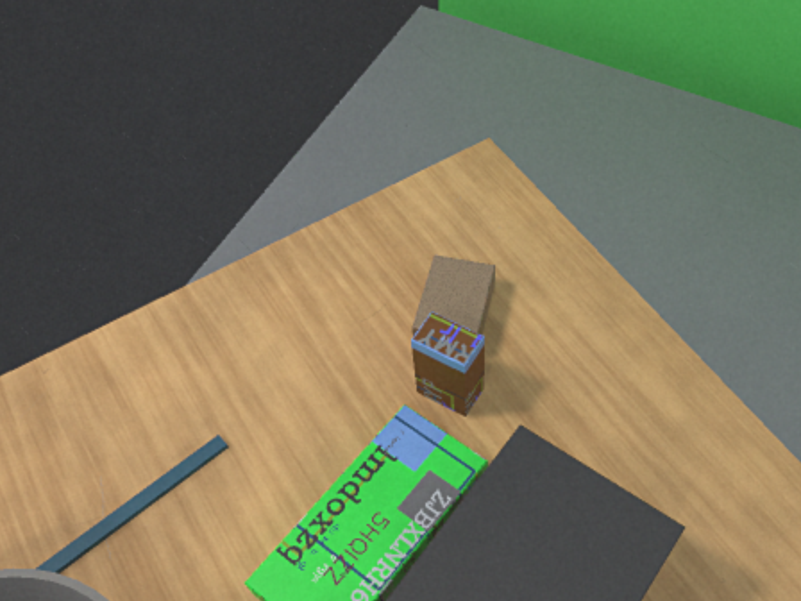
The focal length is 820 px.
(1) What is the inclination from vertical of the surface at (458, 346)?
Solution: 90°
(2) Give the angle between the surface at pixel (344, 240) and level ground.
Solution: 0°
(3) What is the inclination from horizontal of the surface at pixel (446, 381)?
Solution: 90°
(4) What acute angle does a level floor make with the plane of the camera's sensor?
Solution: 36°
